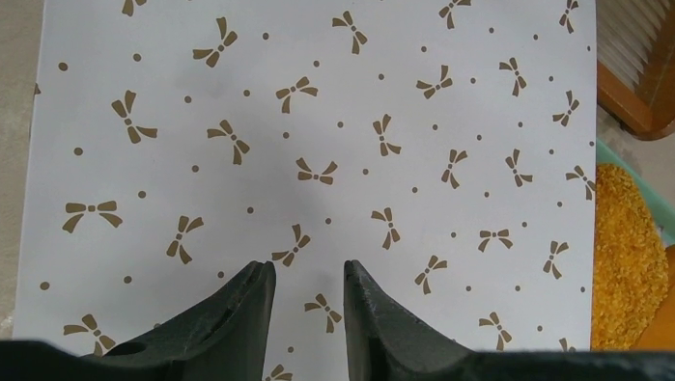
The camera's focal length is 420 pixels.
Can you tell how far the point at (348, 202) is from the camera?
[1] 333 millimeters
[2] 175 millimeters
2

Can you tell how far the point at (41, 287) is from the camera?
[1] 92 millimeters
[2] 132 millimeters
2

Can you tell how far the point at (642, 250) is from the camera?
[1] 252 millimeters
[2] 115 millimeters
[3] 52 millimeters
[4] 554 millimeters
1

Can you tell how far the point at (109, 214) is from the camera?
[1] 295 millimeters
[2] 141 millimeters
2

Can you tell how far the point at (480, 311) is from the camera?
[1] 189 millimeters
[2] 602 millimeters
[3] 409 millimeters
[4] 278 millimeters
1

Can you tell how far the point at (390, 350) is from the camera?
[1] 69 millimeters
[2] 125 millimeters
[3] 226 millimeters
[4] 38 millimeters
1

